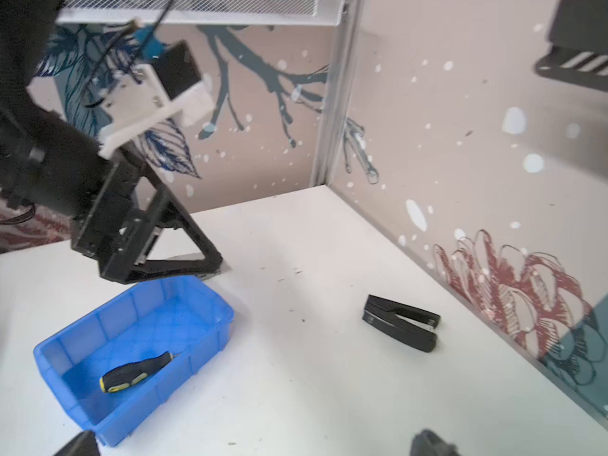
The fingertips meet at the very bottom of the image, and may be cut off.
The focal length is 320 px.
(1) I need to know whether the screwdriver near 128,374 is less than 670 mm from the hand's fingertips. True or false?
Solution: true
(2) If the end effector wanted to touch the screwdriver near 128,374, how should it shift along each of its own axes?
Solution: left 149 mm, down 188 mm and forward 219 mm
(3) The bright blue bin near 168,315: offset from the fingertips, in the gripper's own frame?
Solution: left 125 mm, down 184 mm and forward 324 mm
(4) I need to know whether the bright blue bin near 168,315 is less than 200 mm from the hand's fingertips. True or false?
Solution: false
